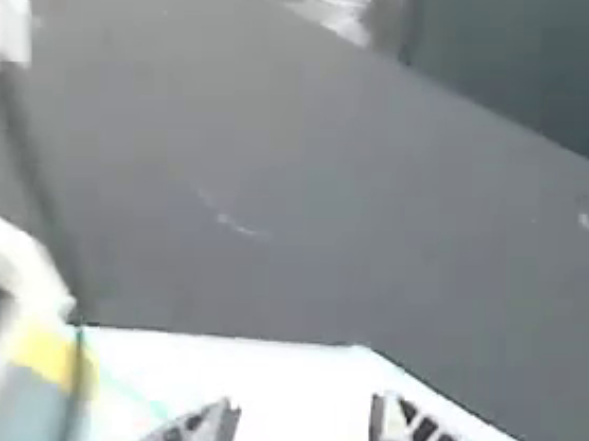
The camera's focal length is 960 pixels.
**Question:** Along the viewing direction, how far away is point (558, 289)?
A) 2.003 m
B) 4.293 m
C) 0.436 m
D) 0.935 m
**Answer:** C)

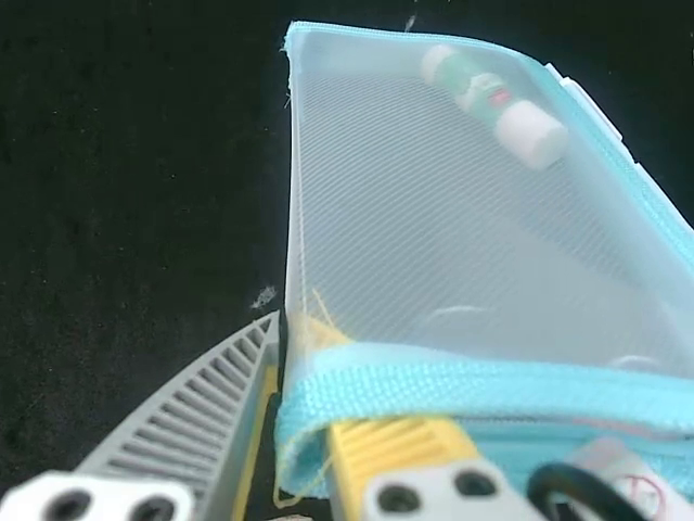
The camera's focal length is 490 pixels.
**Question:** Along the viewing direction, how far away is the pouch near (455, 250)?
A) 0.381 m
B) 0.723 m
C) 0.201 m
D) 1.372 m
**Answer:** C)

